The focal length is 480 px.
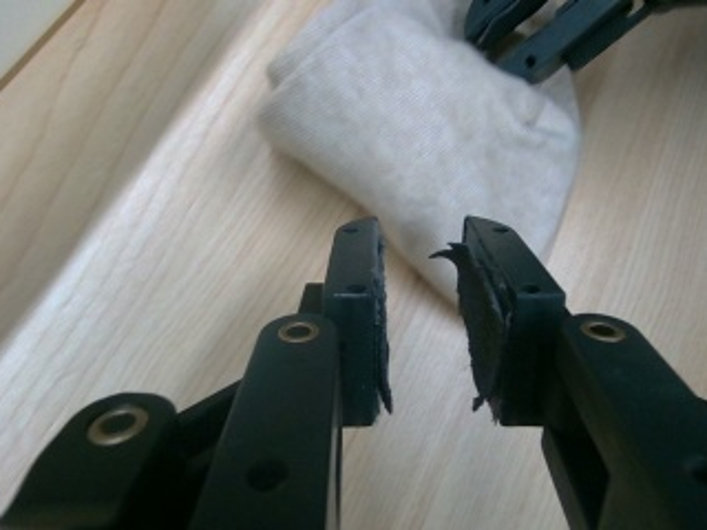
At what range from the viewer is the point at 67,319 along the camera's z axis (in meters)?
0.13

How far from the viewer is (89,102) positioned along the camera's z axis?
0.14 m

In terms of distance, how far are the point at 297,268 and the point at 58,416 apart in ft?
0.23

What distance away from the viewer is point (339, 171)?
0.425ft

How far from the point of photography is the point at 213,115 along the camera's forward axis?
0.483ft

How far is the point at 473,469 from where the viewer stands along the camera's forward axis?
0.13m

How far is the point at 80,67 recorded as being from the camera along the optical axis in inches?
5.69

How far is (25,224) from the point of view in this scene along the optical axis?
0.434ft

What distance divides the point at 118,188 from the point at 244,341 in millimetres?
55

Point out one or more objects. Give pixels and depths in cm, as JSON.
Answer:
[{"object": "sock", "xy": [427, 122], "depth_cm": 12.8}]

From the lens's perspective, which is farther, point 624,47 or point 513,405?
point 624,47

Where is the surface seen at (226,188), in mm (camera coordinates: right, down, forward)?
(-37, -22, 143)

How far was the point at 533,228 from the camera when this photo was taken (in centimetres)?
13.0

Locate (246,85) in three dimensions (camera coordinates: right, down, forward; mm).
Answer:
(-33, -56, 151)

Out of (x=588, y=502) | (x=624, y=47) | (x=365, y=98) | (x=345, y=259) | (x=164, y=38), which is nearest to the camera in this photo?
(x=588, y=502)

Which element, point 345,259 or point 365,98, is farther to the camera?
point 365,98

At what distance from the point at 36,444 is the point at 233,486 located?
104 mm

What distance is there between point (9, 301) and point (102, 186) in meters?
0.04
